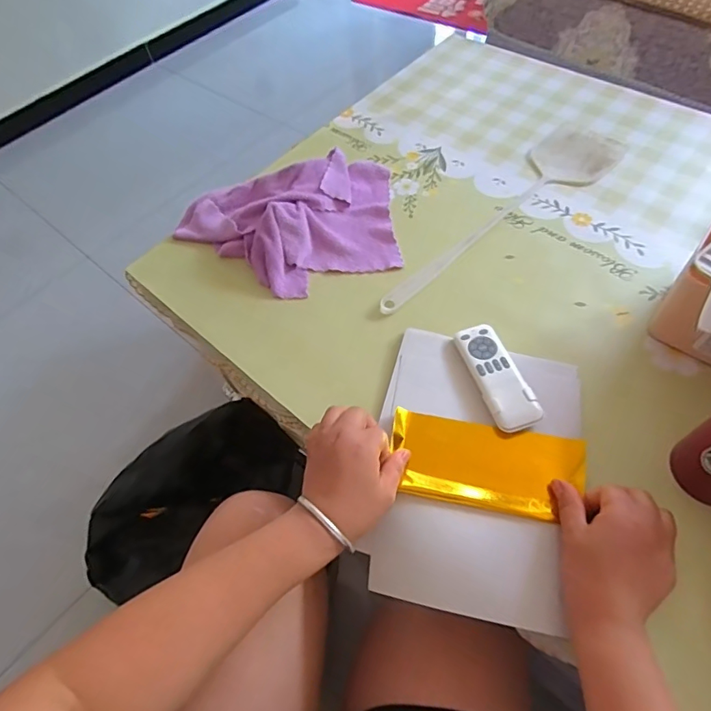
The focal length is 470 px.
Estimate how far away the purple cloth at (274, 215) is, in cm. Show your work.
Edges: (173, 237), (388, 170)
Actual size across the line of sight ≈ 30.6 cm
Apparent size = √((388 - 173)² + (237 - 170)²) = 225 px
Distance from the camera = focal length × actual size / apparent size = 470 × 30.6 / 225 = 63.9 cm
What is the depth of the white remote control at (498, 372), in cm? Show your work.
Edges: (473, 326), (525, 429)
Actual size across the line of sight ≈ 12.2 cm
Apparent size = √((525 - 473)² + (429 - 326)²) = 115 px
Distance from the camera = focal length × actual size / apparent size = 470 × 12.2 / 115 = 49.9 cm
